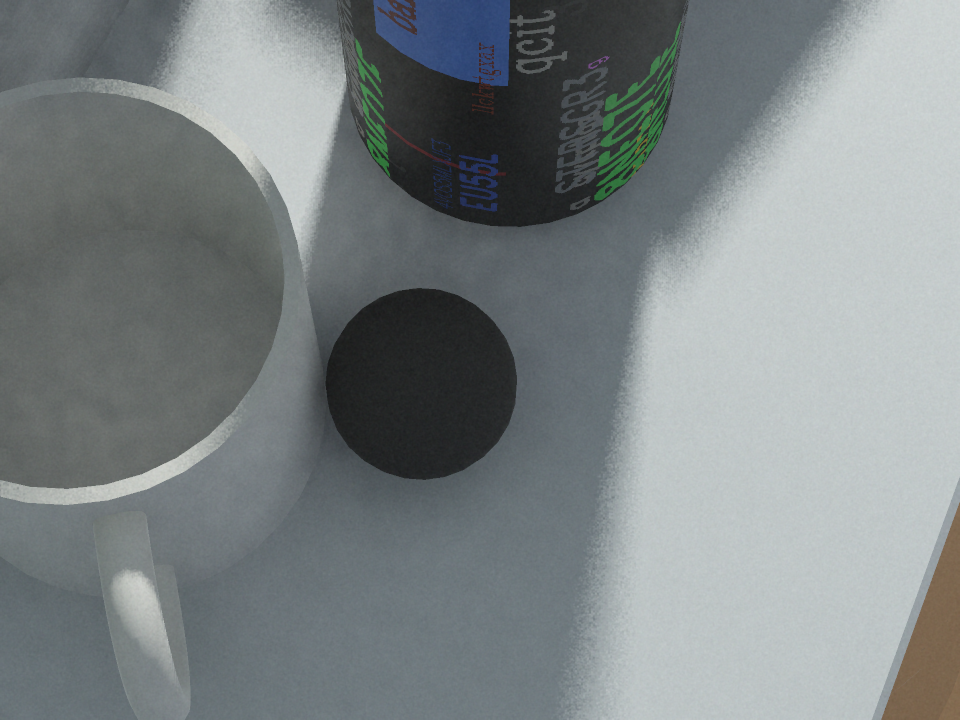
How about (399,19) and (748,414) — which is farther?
(748,414)

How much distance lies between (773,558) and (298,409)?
0.357ft

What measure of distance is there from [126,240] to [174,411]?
0.041 m

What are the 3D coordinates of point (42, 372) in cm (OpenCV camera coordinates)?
(-9.4, 0.3, 50.9)

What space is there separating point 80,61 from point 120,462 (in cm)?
9.4

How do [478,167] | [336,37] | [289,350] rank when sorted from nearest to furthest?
[289,350]
[478,167]
[336,37]

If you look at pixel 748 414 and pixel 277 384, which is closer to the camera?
pixel 277 384

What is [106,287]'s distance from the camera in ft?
1.692

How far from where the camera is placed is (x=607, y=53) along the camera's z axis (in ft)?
1.464

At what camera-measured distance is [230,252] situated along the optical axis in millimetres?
515

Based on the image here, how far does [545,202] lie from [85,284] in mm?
102

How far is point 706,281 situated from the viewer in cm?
52.0

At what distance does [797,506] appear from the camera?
0.504 m

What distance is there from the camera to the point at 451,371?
0.473m

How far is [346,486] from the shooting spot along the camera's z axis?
506 mm

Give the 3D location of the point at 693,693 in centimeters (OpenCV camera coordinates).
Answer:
(4.4, 6.9, 49.1)

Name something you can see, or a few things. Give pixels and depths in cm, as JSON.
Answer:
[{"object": "mug", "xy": [145, 359], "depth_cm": 51.0}]

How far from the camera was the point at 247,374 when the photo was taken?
50.9 centimetres
